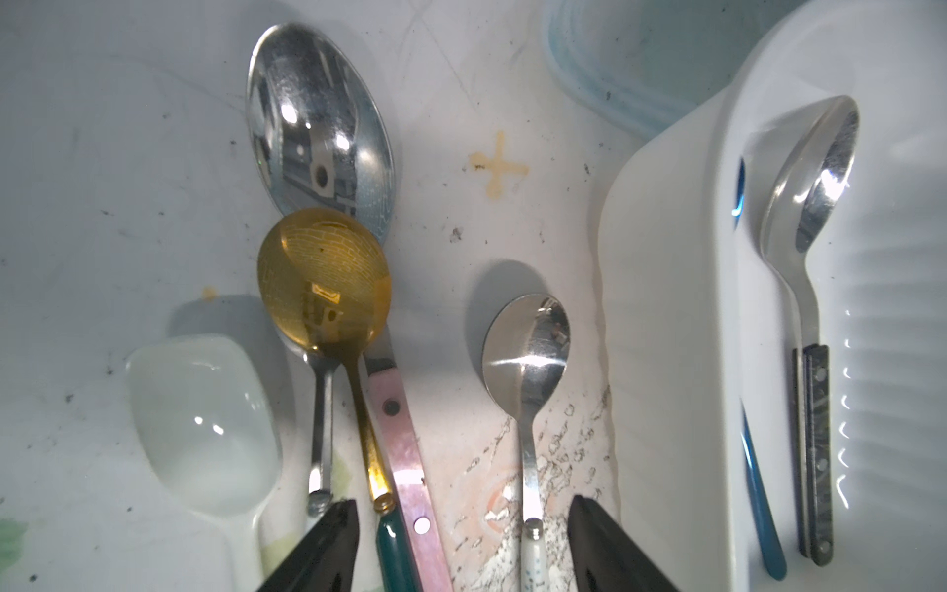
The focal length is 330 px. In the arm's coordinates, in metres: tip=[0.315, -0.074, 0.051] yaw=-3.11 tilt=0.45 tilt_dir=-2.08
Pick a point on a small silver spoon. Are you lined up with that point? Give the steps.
Small silver spoon: pixel (528, 336)
Where the gripper would land: (441, 434)
Error right in the image ≈ 0.027 m
Error up in the image ≈ 0.039 m
Image right, in the arm's axes = (cos(yaw), sin(yaw)) = (cos(-3.11), sin(-3.11)) = (-1.000, -0.032)
Image up, in the arm's axes = (-sin(yaw), cos(yaw)) = (0.032, -1.000)
Move = error right · image right + error up · image up = 0.027 · (-1.000, -0.032) + 0.039 · (0.032, -1.000) = (-0.026, -0.040) m
Target = tip + move = (0.315, -0.074) + (-0.026, -0.040) = (0.289, -0.114) m
Length of the move = √((-0.026)² + (-0.040)²) = 0.048 m
Lined up (within 0.02 m)? 0.048 ≥ 0.02, so no
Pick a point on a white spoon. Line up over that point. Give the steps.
White spoon: pixel (202, 416)
Where the gripper would land: (441, 434)
Error right in the image ≈ -0.076 m
Error up in the image ≈ 0.019 m
Image right, in the arm's axes = (cos(yaw), sin(yaw)) = (cos(-3.11), sin(-3.11)) = (-1.000, -0.032)
Image up, in the arm's axes = (-sin(yaw), cos(yaw)) = (0.032, -1.000)
Move = error right · image right + error up · image up = -0.076 · (-1.000, -0.032) + 0.019 · (0.032, -1.000) = (0.077, -0.017) m
Target = tip + move = (0.315, -0.074) + (0.077, -0.017) = (0.392, -0.091) m
Length of the move = √(0.077² + (-0.017)²) = 0.079 m
Lined up already (within 0.02 m)? 0.079 ≥ 0.02, so no
